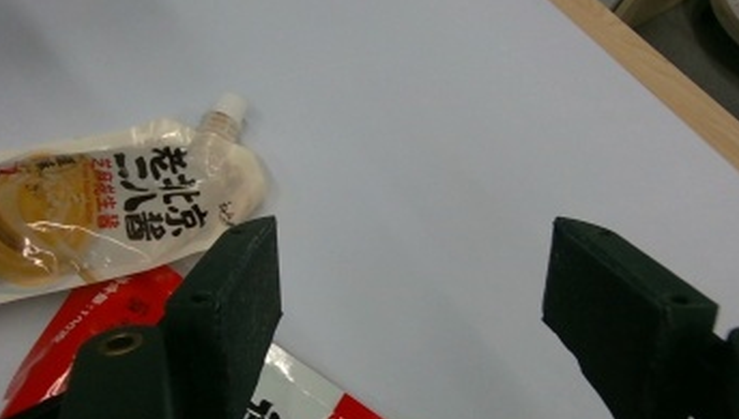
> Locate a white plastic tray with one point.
Not in view
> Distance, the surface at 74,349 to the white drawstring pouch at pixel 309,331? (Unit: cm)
Not in the image
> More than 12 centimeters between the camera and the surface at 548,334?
Yes
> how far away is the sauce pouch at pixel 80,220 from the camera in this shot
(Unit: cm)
About 19.9 centimeters
